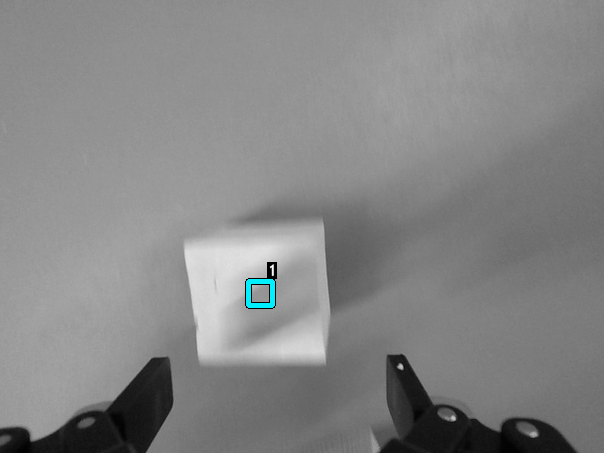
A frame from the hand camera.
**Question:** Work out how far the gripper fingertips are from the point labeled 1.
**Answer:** 1.2 inches

